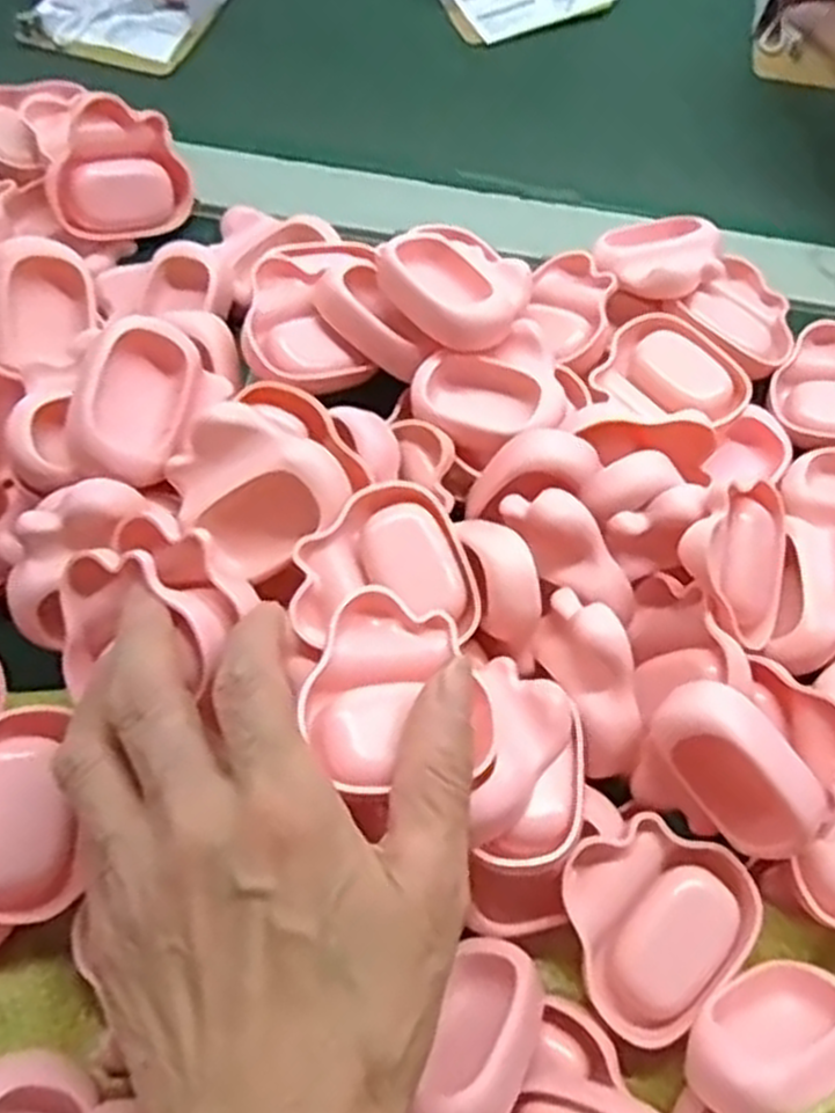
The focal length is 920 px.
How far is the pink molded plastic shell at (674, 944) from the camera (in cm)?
29.9
